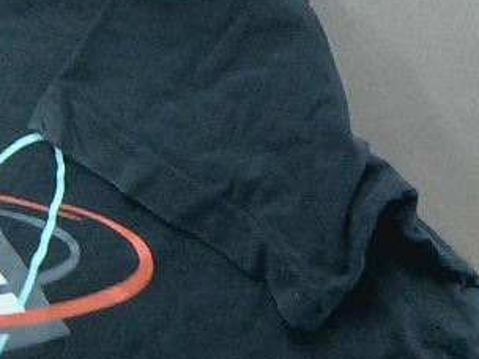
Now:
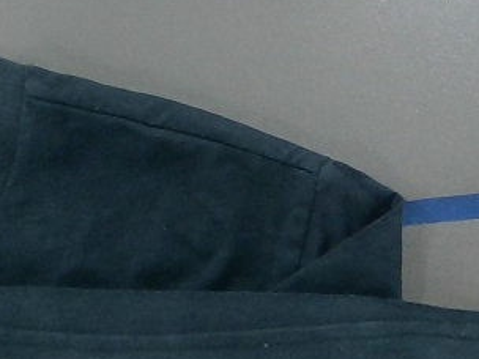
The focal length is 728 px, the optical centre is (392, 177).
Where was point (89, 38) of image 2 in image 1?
out of view
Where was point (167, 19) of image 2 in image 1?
out of view
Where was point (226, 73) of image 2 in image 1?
out of view
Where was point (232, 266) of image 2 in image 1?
out of view
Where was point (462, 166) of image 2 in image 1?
out of view
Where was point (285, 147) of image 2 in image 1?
out of view
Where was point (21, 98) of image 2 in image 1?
out of view
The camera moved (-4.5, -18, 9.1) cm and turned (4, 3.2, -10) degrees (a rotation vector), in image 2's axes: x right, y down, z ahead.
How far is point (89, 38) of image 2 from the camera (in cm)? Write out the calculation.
Same point in image 1: out of view, so can't triangulate
Depth by eye ≈ 30.8 cm
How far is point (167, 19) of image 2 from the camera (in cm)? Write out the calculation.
Same point in image 1: out of view, so can't triangulate
Depth by eye ≈ 30.7 cm
